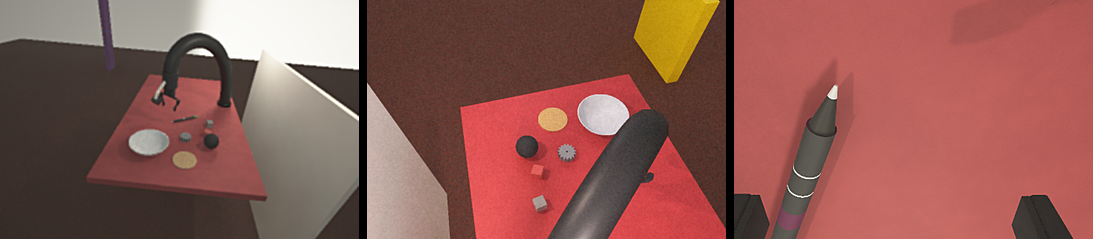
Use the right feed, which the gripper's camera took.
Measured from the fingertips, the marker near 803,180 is 91 millimeters away.
